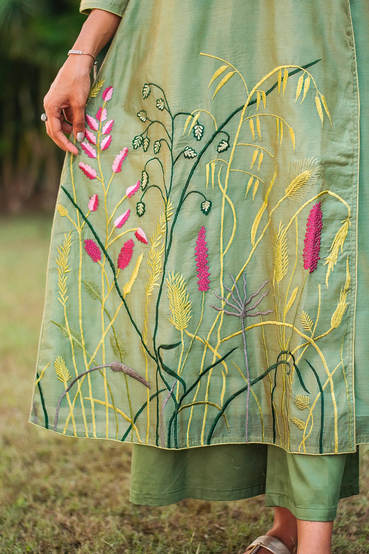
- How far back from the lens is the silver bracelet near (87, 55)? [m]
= 1.310
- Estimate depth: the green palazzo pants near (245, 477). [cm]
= 137.5
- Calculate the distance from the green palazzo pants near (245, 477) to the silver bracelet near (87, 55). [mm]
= 746
